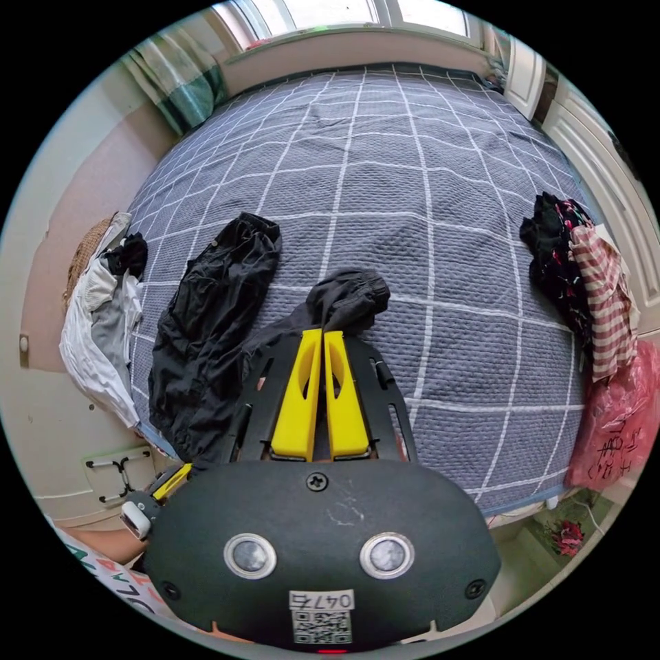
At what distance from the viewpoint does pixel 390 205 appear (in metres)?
0.33

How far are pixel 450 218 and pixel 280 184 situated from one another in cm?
41.4

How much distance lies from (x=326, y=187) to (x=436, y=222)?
0.842 feet

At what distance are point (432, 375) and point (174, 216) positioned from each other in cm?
88.6

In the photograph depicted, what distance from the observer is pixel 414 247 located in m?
0.31

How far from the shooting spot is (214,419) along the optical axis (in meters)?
0.32

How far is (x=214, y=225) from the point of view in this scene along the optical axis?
0.42m

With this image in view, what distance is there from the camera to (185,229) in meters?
0.44

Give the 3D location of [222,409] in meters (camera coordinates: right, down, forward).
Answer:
(-0.213, 0.149, 0.325)

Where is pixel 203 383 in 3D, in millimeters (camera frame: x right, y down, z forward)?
(-259, 104, 334)

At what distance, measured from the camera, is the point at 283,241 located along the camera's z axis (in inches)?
14.57

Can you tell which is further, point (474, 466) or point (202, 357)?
point (202, 357)

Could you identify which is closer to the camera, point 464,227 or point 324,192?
point 464,227

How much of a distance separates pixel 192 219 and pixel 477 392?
838 mm

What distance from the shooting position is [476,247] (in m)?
0.29

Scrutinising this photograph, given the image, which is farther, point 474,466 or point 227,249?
point 227,249

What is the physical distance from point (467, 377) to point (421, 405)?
3.68 inches

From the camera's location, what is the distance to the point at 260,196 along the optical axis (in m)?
0.41

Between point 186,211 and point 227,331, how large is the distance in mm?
514

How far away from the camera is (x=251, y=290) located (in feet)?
1.06

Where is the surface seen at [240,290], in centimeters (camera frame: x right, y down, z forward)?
(-16.0, -7.5, 31.2)
